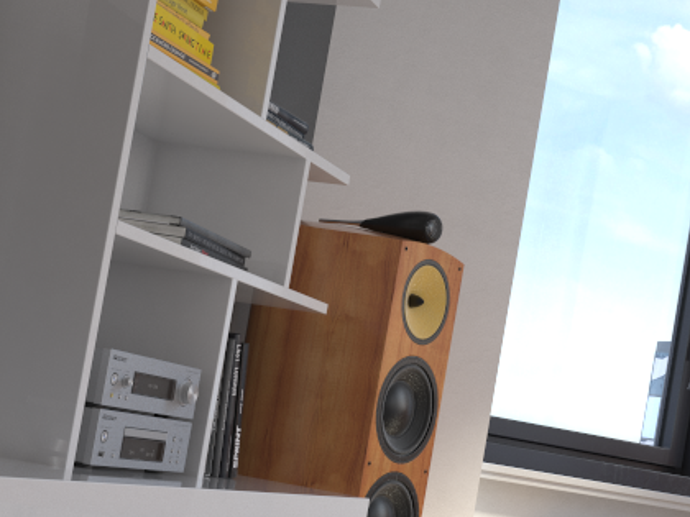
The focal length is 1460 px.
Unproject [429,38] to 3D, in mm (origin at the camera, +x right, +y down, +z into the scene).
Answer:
(207, -528, 3578)

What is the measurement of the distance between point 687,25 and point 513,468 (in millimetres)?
1586

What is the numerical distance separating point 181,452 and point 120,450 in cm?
19

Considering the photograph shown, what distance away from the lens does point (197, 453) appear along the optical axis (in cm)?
238

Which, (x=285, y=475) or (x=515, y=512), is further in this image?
(x=515, y=512)

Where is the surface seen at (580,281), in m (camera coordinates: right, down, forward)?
(0.69, 0.07, 4.27)

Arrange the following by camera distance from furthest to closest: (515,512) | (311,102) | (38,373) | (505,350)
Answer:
(505,350), (515,512), (311,102), (38,373)

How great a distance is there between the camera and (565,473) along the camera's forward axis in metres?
4.08

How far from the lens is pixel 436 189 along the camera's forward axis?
3567 millimetres

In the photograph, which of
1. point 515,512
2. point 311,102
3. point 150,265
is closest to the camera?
point 150,265

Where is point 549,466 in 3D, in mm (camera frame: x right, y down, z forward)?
(577, 588, 4058)

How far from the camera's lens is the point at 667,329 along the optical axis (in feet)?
14.4

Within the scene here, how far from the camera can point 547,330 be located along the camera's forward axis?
4.22m

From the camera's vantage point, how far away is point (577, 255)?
4.27m

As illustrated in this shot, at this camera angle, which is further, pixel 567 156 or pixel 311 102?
pixel 567 156

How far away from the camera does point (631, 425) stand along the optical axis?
14.2ft

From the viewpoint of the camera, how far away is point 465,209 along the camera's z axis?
3599 mm

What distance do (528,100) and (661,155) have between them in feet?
2.89

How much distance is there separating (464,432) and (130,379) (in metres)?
1.58

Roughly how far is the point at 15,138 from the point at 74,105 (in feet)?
0.33

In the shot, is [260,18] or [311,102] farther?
[311,102]

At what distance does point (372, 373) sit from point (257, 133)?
1.95 feet

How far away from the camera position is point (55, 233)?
2.08m
